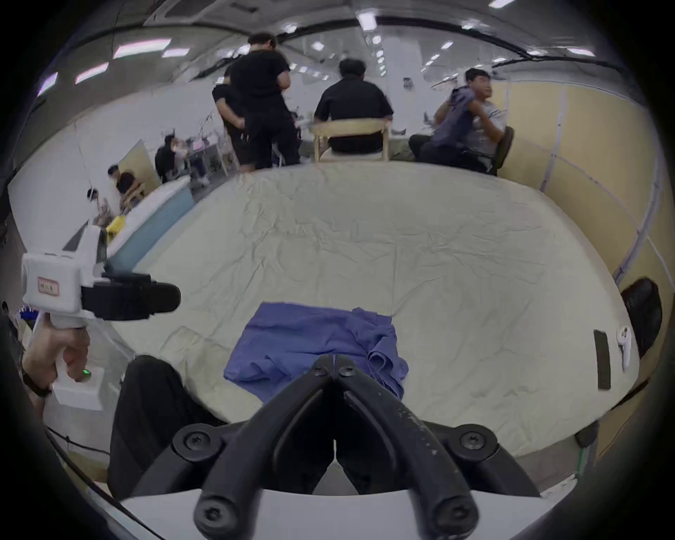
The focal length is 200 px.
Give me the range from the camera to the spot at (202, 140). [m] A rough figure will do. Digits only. 2.7
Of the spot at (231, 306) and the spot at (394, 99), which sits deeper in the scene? spot at (394, 99)
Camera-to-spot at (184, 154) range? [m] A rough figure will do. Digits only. 2.4
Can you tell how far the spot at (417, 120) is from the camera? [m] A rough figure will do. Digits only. 4.4
